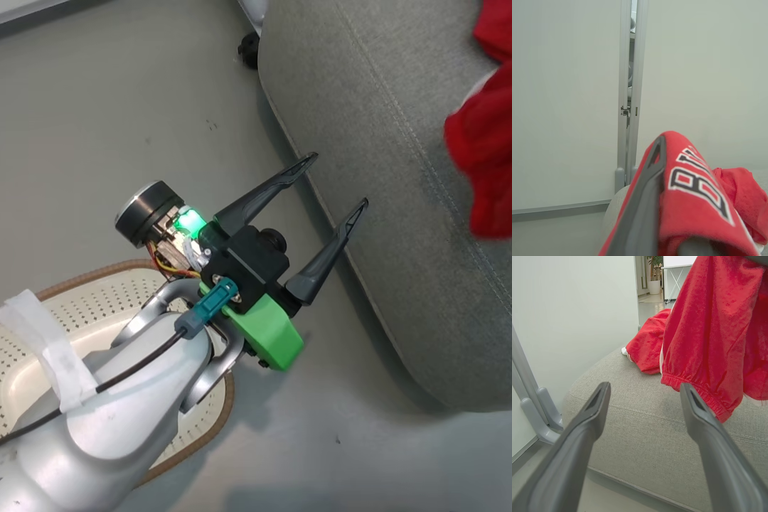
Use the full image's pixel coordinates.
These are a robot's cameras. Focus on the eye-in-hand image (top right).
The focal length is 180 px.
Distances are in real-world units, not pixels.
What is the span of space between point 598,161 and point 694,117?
42.8cm

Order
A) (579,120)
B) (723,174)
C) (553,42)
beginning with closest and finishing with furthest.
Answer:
(723,174), (553,42), (579,120)

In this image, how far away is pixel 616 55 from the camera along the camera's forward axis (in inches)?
23.16

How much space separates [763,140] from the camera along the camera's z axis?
817 mm

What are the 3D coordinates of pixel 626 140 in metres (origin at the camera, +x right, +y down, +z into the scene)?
(-0.052, 0.052, 0.708)

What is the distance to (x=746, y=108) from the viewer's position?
2.407 ft

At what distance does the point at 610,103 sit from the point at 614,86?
0.06 metres

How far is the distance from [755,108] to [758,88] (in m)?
0.10

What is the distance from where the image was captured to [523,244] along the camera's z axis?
626 millimetres

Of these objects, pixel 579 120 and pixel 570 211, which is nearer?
pixel 579 120

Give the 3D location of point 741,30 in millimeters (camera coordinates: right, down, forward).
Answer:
(383, -375, 610)

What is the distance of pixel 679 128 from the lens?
2.332 ft

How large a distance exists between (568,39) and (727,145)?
761 mm

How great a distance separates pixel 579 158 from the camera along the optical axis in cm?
68.4

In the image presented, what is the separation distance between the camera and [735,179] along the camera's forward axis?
0.798ft

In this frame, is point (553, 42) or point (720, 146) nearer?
point (553, 42)

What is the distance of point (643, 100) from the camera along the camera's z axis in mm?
654
